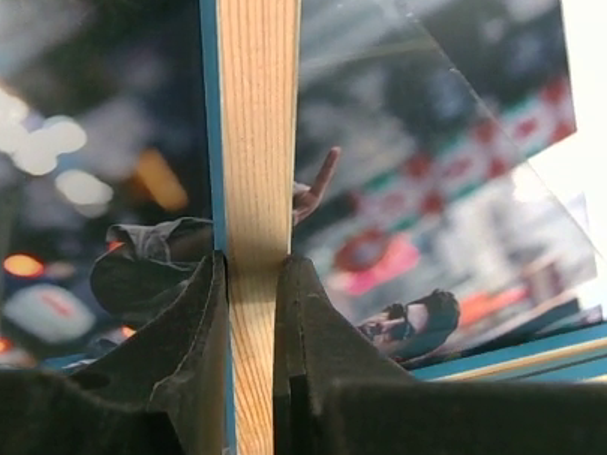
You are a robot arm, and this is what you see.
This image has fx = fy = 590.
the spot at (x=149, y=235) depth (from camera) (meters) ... 0.159
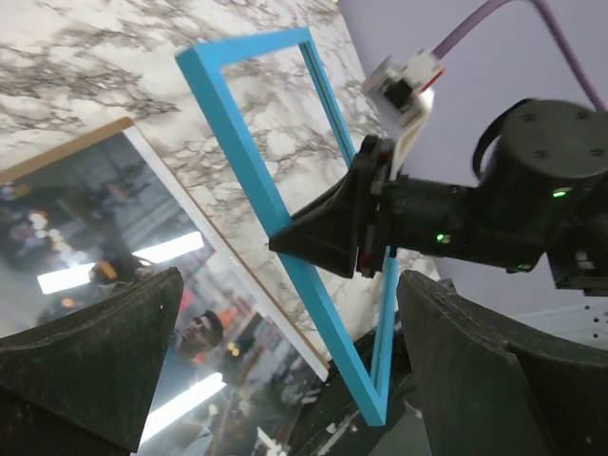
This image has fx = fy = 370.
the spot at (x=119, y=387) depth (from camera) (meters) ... 0.099
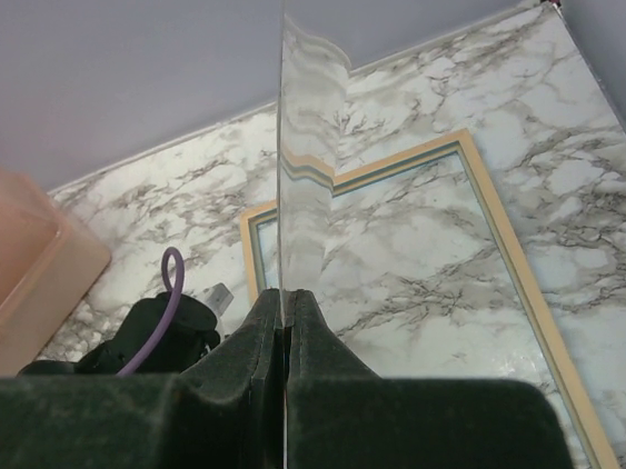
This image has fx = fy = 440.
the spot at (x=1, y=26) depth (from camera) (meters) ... 0.561
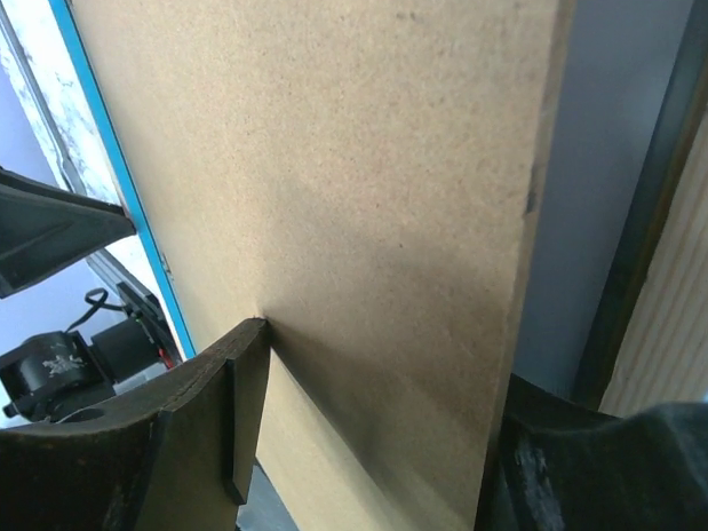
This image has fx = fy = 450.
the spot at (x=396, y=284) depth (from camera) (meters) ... 0.076
